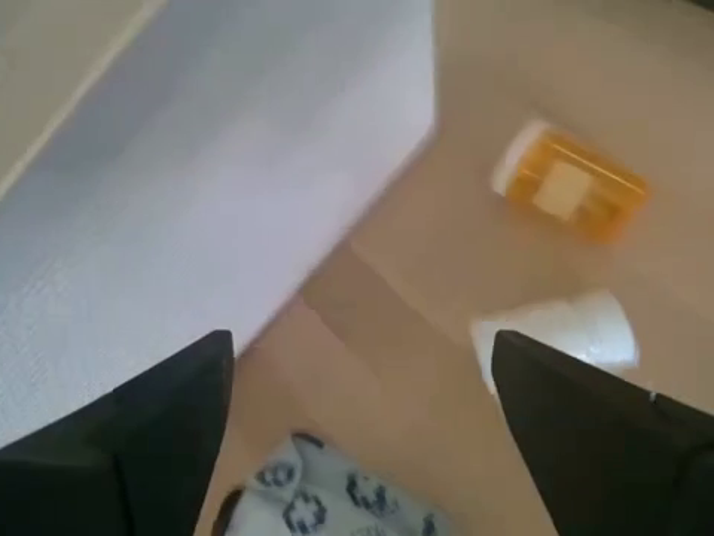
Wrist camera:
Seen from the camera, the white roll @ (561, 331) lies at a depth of 9.6 inches.
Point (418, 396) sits 10.9 inches from the camera.
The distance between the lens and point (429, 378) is 11.0 inches.
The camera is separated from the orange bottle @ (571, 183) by 10.8 inches.
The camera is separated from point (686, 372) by 9.8 inches.
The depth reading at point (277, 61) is 6.5 inches.
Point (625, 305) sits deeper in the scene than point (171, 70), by 5.0 inches.
